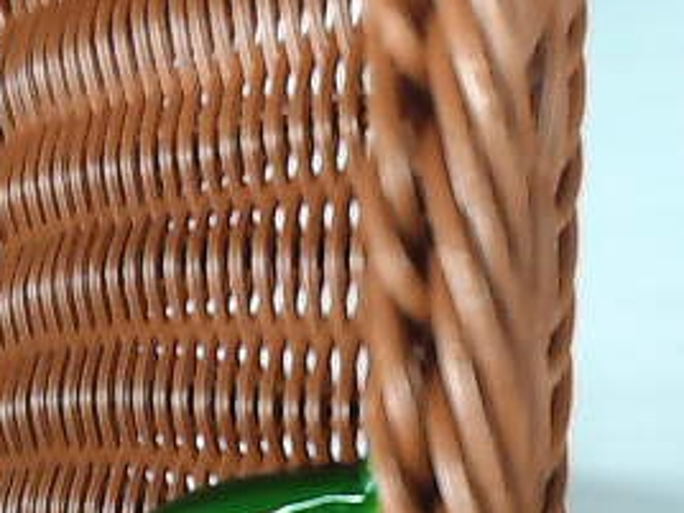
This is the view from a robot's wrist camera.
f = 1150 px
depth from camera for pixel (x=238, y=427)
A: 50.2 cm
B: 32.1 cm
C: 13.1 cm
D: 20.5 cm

D

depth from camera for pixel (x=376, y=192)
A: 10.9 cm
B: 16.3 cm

A

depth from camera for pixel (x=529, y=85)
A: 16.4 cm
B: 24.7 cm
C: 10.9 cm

C

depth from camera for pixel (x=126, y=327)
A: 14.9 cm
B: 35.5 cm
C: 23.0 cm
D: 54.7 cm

C

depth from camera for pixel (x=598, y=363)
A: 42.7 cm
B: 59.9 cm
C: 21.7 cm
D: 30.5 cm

D

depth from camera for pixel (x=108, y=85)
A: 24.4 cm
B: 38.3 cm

A

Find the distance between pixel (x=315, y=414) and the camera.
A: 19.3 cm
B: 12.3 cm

A

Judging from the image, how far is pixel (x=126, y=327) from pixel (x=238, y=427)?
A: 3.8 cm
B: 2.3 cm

A

